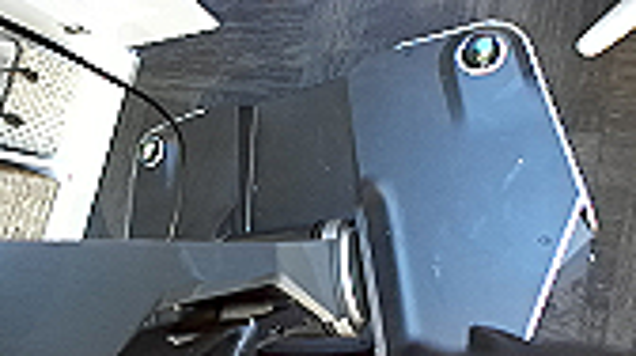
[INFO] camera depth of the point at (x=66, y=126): 873 mm
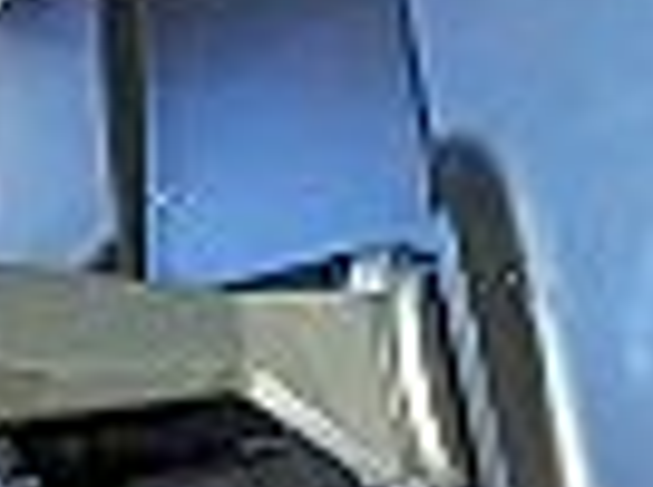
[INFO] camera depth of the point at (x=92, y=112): 521 mm
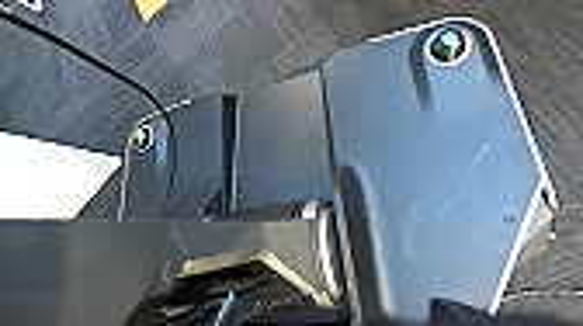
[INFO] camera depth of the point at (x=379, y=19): 714 mm
